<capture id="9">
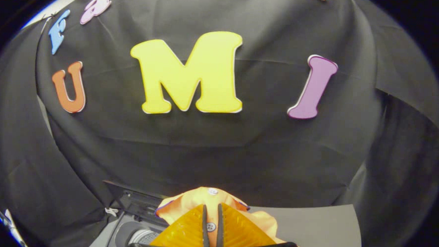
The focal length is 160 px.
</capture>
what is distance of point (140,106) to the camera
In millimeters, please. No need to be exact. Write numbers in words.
five hundred sixty-nine millimetres

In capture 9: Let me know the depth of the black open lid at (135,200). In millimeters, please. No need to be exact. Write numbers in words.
three hundred sixty-nine millimetres

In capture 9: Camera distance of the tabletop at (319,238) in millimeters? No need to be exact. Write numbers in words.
three hundred fifty-three millimetres

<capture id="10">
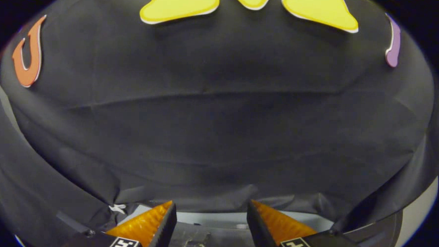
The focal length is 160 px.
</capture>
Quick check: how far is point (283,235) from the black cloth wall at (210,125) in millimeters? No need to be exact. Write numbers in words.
three hundred fifteen millimetres

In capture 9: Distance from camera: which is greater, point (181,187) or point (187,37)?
point (181,187)

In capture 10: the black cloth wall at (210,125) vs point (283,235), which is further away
the black cloth wall at (210,125)

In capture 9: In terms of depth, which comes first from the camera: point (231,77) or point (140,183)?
point (231,77)

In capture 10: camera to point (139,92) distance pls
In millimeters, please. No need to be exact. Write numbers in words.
three hundred ten millimetres

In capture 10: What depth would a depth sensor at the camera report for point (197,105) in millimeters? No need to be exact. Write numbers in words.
three hundred thirty-five millimetres

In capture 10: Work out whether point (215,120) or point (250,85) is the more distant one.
point (215,120)

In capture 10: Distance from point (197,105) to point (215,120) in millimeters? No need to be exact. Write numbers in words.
fifty-eight millimetres

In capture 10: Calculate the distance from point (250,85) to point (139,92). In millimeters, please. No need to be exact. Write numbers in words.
two hundred thirty-two millimetres

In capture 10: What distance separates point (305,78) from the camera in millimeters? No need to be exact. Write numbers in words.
two hundred seventy-six millimetres

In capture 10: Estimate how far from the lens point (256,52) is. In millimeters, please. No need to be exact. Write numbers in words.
two hundred forty-eight millimetres

